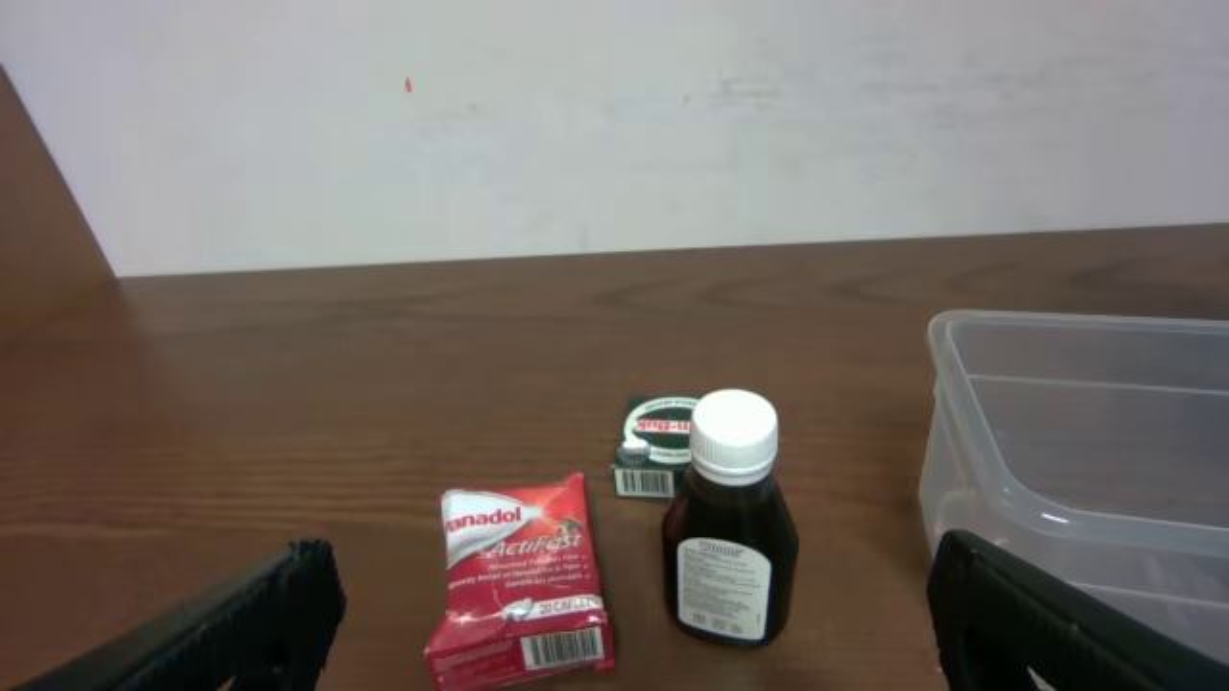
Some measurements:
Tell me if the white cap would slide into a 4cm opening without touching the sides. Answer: yes
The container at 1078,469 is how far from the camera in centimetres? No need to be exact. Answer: 32cm
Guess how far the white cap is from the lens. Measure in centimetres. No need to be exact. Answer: 21cm
